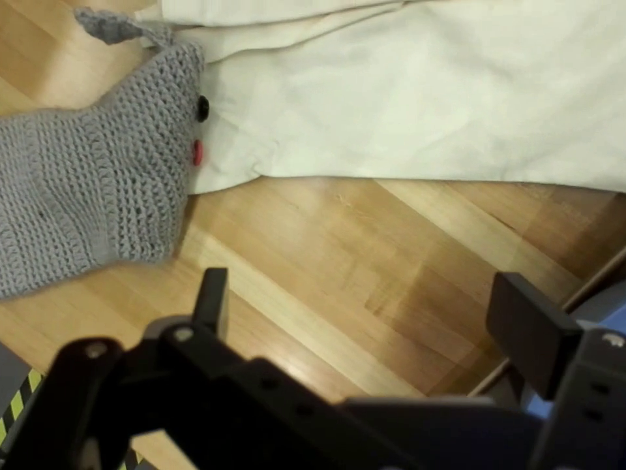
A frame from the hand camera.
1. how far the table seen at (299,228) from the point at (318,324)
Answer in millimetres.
It comes to 78 mm.
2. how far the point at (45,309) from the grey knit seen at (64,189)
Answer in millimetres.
It comes to 119 mm.
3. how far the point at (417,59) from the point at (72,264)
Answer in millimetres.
It comes to 312 mm.
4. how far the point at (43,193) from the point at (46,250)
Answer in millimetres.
It comes to 50 mm.
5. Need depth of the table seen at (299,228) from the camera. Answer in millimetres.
Approximately 363 mm.
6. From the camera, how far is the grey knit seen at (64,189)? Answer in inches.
Estimated at 14.2 in.
